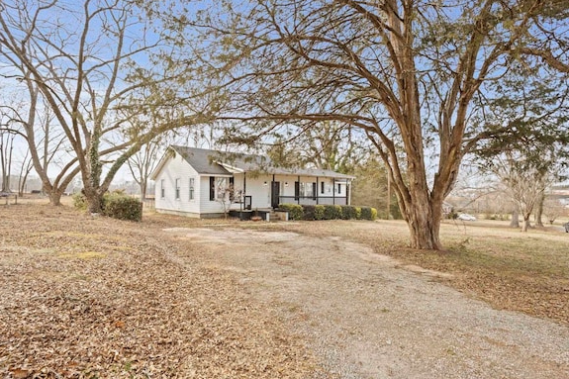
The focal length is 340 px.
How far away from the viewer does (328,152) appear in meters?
12.0

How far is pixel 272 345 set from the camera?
136 inches

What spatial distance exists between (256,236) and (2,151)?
40.4 metres

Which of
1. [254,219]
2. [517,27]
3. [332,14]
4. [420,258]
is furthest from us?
[254,219]

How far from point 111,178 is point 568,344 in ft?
56.9

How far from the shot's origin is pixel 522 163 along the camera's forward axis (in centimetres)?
907

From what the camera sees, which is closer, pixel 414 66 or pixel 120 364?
pixel 120 364

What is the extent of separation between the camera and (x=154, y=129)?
6.97 m

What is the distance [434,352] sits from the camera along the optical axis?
3367mm

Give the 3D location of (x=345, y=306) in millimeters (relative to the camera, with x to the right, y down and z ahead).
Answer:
(874, 1664, 4780)

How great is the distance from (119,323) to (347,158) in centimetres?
1055

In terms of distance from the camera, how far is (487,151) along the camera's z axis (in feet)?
30.1

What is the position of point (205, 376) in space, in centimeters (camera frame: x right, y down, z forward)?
(-65, 154, 275)

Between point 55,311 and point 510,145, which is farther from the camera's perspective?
point 510,145

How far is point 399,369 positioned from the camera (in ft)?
9.88

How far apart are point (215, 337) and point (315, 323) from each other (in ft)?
4.11

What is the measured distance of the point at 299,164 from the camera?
11.1m

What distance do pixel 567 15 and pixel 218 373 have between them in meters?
7.13

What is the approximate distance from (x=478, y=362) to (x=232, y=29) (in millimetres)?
6365

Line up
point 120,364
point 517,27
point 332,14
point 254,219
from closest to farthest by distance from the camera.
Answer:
point 120,364 < point 517,27 < point 332,14 < point 254,219

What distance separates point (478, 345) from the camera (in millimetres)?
3569

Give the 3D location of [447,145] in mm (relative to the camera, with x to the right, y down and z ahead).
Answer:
(4518, -1203, 9367)

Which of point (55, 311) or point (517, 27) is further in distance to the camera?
point (517, 27)
